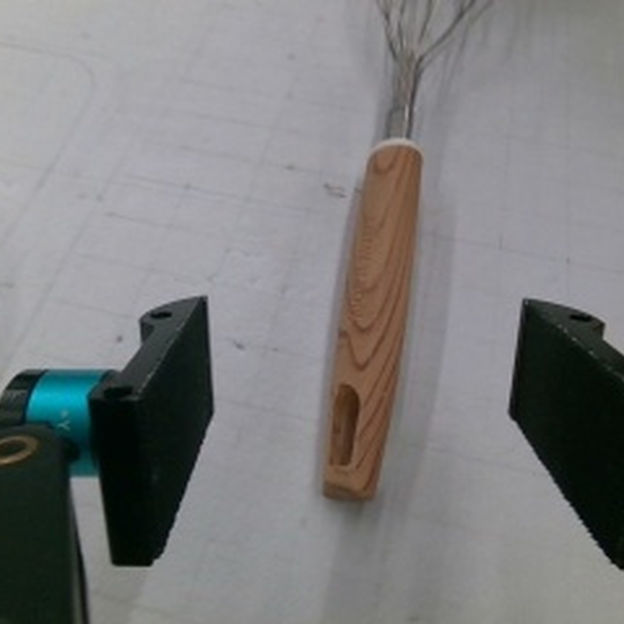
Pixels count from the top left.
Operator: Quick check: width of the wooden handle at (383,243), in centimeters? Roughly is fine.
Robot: About 2 centimeters.
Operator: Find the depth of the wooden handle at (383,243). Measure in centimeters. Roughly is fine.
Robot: About 18 centimeters.
